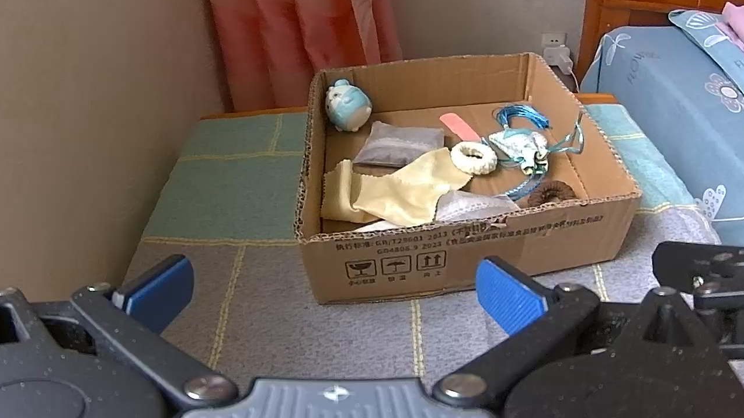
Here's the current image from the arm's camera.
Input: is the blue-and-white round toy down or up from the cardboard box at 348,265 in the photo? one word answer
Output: Up.
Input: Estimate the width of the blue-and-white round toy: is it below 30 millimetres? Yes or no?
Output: No.
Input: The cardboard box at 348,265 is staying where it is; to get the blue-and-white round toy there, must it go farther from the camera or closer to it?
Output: Closer.
